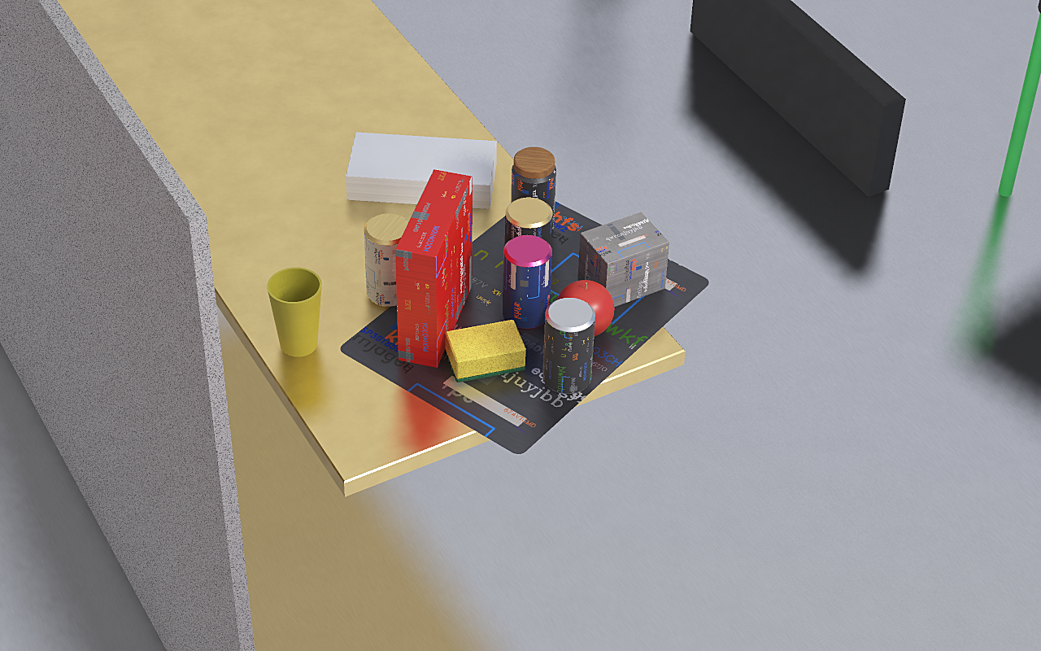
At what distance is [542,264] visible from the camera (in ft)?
8.860

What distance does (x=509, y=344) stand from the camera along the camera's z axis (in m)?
2.695

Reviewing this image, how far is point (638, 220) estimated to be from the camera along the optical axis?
2818mm

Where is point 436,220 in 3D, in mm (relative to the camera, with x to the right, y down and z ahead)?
(-111, -138, 2633)

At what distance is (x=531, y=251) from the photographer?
271.2 centimetres

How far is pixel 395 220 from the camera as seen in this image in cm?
275.4

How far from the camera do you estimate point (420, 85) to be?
3.193m

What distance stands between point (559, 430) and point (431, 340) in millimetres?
887

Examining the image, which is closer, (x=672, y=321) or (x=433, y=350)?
(x=433, y=350)

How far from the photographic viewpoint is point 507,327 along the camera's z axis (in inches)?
107.07

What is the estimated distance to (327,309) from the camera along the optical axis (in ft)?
9.180

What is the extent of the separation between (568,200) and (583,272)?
1.189 m

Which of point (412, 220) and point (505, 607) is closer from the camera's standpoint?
point (412, 220)

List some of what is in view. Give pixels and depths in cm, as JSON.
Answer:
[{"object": "cup", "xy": [296, 309], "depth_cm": 265.5}]

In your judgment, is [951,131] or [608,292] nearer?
[608,292]

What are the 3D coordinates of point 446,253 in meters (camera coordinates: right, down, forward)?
(-0.098, -0.095, 2.635)

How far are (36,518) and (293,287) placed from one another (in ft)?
2.949

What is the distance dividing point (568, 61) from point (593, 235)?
5.346 ft
